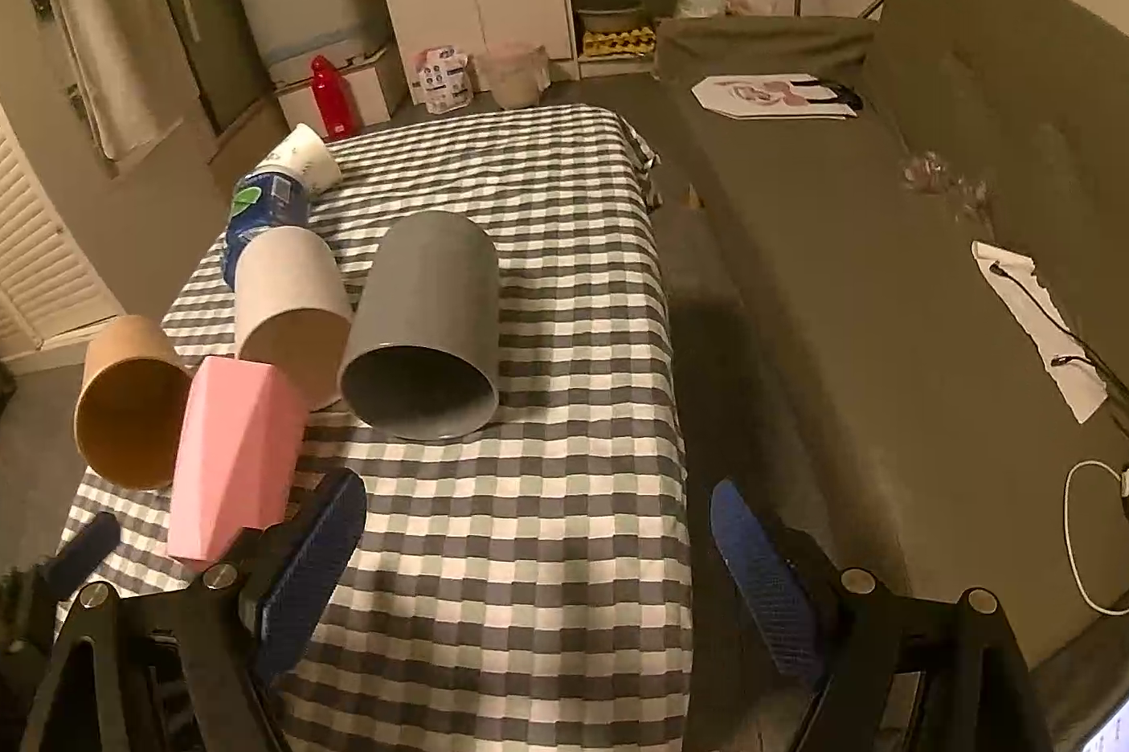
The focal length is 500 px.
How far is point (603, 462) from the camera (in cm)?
20.8
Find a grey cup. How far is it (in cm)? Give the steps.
Location: (418, 368)
Endpoints: (419, 440), (420, 213)
Apparent size = sqrt((420 - 419)**2 + (440 - 213)**2) = 227 px
True size ~ 11.4 cm
Depth = focal length * true size / apparent size = 500 * 11.4 / 227 = 25.1 cm
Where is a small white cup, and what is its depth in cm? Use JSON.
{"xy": [301, 154], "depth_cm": 37.4}
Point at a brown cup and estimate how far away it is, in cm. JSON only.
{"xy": [128, 423], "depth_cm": 24.0}
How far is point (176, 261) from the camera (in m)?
1.173
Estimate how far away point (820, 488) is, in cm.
47.4
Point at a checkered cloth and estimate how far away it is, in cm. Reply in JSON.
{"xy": [489, 680], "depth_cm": 15.4}
